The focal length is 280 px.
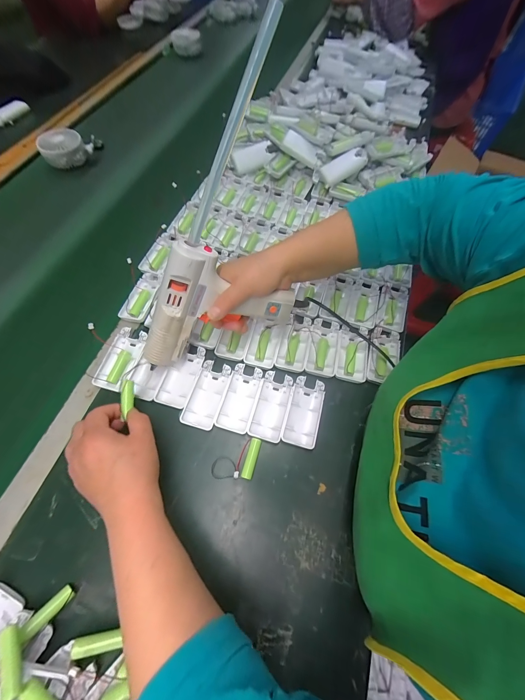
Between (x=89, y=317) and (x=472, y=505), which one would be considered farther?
(x=89, y=317)

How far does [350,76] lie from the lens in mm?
755

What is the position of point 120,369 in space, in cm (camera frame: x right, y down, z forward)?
(-20.3, 2.8, 39.8)

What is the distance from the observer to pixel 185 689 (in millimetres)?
182

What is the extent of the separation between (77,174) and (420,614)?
917 mm

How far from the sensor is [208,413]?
38.9 centimetres

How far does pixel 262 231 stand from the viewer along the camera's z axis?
538 mm

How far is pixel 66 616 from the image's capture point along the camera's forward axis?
0.937ft

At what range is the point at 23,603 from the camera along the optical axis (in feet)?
0.928

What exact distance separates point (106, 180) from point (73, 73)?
2.241 feet

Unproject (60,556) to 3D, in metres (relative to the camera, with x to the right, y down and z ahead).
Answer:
(-0.224, 0.229, 0.310)

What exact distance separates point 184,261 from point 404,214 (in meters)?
0.249

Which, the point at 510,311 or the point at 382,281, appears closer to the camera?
the point at 510,311

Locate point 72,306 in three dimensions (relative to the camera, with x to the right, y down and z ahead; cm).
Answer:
(-40.1, -9.3, 58.9)

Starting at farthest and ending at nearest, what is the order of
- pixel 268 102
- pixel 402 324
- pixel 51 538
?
1. pixel 268 102
2. pixel 402 324
3. pixel 51 538

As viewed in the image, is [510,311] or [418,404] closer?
[510,311]

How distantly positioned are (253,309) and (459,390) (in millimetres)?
233

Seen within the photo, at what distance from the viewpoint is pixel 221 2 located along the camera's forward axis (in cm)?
117.9

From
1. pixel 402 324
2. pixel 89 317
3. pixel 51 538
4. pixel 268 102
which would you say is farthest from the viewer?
pixel 268 102

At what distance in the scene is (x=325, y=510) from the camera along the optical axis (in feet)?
1.123

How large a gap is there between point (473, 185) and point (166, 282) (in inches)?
13.18

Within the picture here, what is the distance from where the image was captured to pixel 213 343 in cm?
43.0

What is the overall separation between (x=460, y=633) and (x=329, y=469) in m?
0.204
